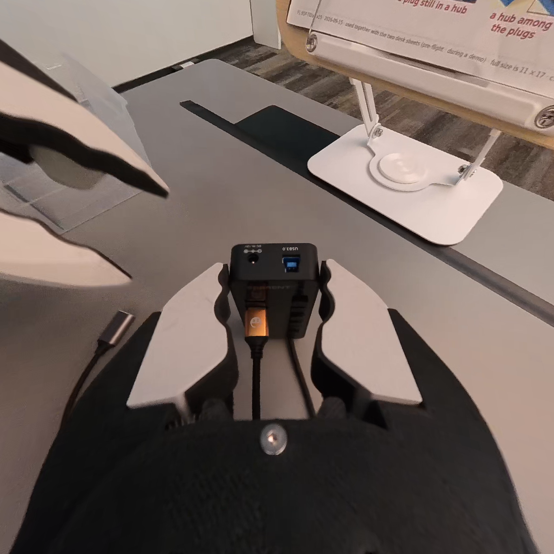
Which sits further from the lens, the surface at (133, 311) or the surface at (148, 189)? surface at (133, 311)
Which object has the greater depth, the surface at (339, 151) or the surface at (45, 100)? surface at (339, 151)
please estimate depth for the surface at (16, 98)
(in mm) Digits only. 101
which is deeper the surface at (464, 26) or the surface at (20, 251) surface at (464, 26)
